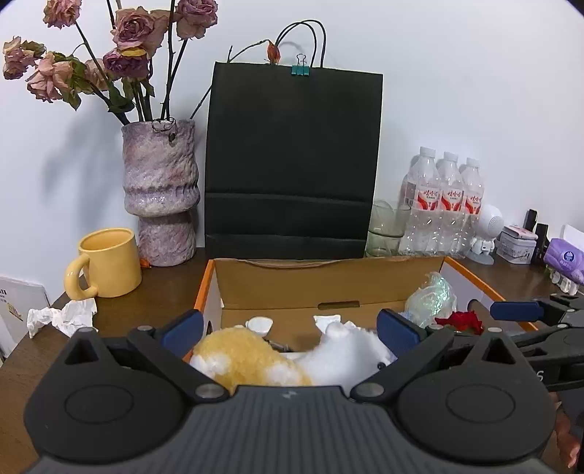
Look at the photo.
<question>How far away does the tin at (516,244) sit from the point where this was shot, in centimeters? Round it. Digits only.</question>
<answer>51</answer>
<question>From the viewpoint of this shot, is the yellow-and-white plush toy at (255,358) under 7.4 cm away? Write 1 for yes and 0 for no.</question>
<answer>0</answer>
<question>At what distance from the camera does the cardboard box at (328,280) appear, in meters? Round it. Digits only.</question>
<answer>0.34</answer>
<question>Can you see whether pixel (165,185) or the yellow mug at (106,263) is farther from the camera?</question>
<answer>pixel (165,185)</answer>
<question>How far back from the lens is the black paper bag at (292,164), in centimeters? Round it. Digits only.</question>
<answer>38</answer>
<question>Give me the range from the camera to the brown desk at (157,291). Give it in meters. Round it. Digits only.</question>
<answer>0.36</answer>
